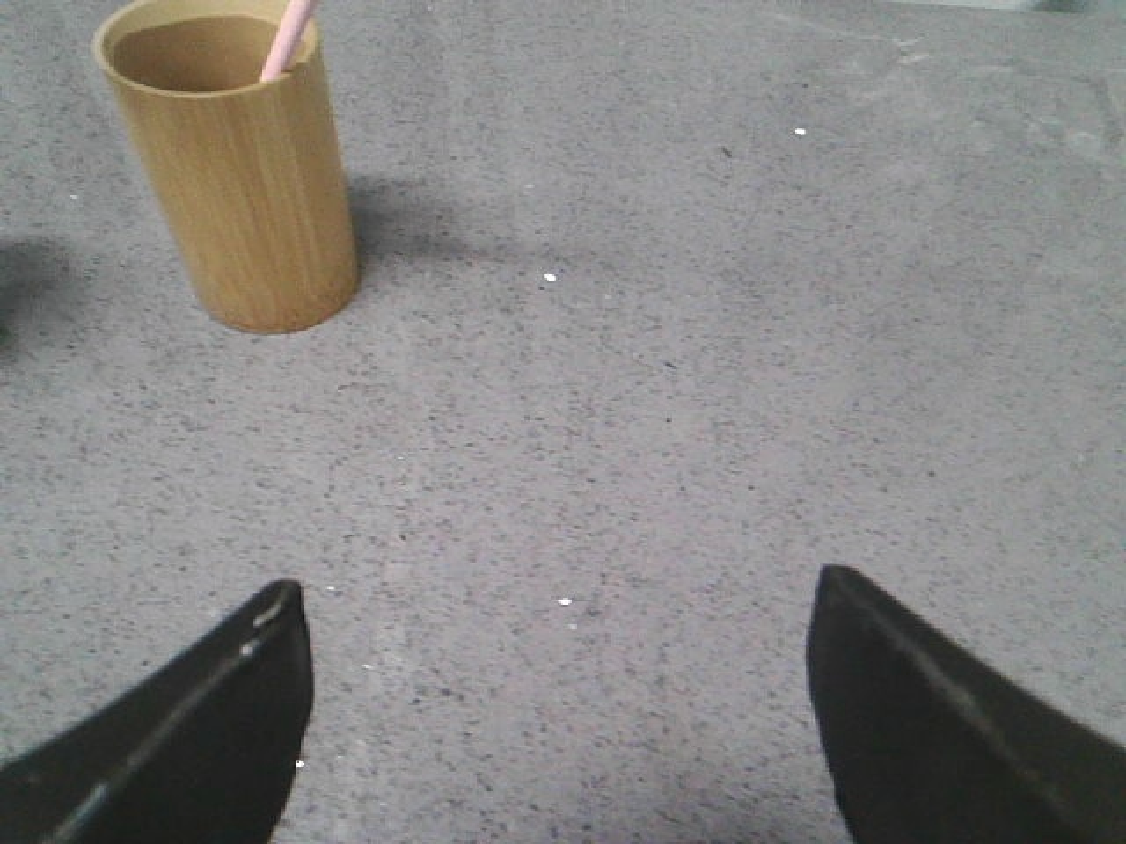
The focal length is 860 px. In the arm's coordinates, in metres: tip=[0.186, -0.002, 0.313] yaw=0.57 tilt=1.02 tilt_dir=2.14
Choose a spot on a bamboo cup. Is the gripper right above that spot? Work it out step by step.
Bamboo cup: pixel (240, 153)
Where the gripper would land: below the picture
Error right in the picture: about -0.124 m
Error up in the picture: about 0.233 m
Picture right, in the arm's axes = (cos(yaw), sin(yaw)) = (cos(0.57), sin(0.57)) = (0.842, 0.540)
Picture up, in the arm's axes = (-sin(yaw), cos(yaw)) = (-0.540, 0.842)
Move = error right * picture right + error up * picture up = -0.124 * (0.842, 0.540) + 0.233 * (-0.540, 0.842) = (-0.230, 0.129) m
Goal = tip + move = (0.186, -0.002) + (-0.230, 0.129) = (-0.044, 0.127) m
Length of the move = sqrt((-0.230)^2 + 0.129^2) = 0.264 m
Lined up (within 0.02 m)? 0.264 >= 0.02, so no
